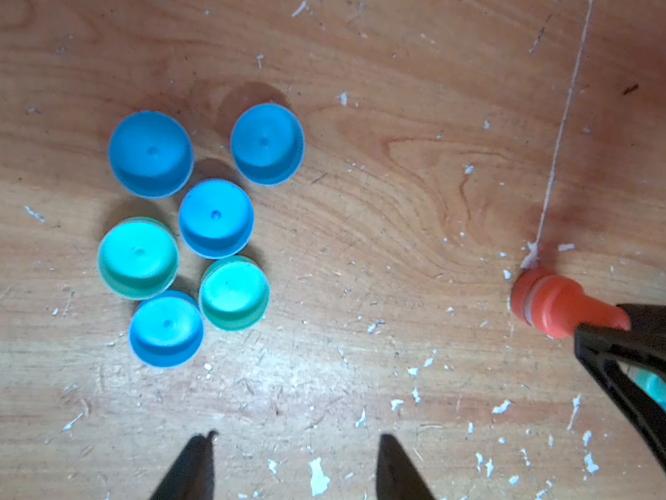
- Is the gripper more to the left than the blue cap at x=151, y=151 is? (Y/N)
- N
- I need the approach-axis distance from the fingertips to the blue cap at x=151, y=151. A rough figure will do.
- 3 inches
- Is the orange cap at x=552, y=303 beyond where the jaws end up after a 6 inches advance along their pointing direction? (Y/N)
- N
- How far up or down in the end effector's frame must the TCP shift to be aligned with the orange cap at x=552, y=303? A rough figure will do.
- 1 inch down
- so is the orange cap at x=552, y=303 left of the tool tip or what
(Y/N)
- N
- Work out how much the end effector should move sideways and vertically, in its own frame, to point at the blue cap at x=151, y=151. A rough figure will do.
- left by 2 inches, up by 2 inches
